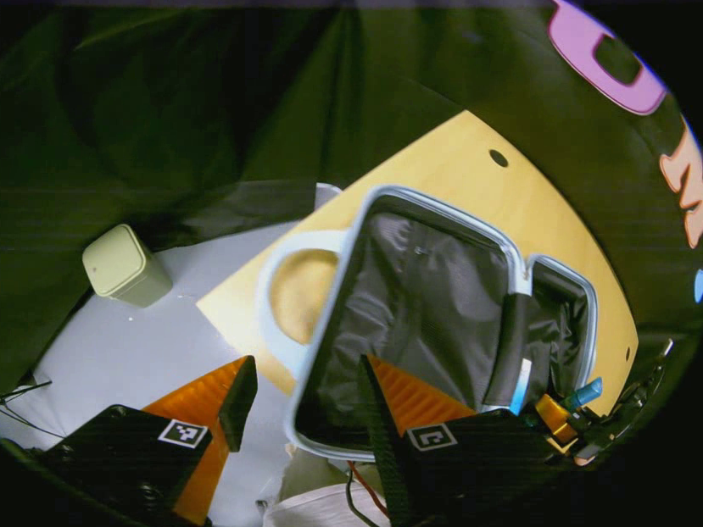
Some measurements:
<question>Distance from camera: which is greater, the surface at [259, 428] or the pale green bin at [125, 264]?</question>
<answer>The farther one is the surface at [259, 428].</answer>
<question>How far would I have to move to get from the pale green bin at [125, 264] to the surface at [531, 158] in a straight line? Give it in inches.</question>
<answer>Approximately 44.6 inches.</answer>
<question>Is the gap between the camera and the surface at [358, 192] smaller than 30 inches?</question>
<answer>yep</answer>
<question>Quick one: depth of the surface at [308, 404]? Give it in inches.</question>
<answer>It's roughly 7.4 inches from the lens.</answer>
<question>Estimate the distance from the camera to the surface at [282, 316]. Give it in inches.</question>
<answer>I'd estimate 10.2 inches.</answer>
<question>checking depth order, the surface at [531, 158] or the surface at [423, 271] nearer the camera?</question>
<answer>Should be the surface at [423, 271].</answer>
<question>What's the range from the camera to the surface at [488, 316]? Give it in inches.</question>
<answer>It's roughly 11.1 inches from the lens.</answer>
<question>How long would a straight line from the surface at [423, 271] to the surface at [358, 192] be? Give it in inches.</question>
<answer>Around 5.8 inches.</answer>
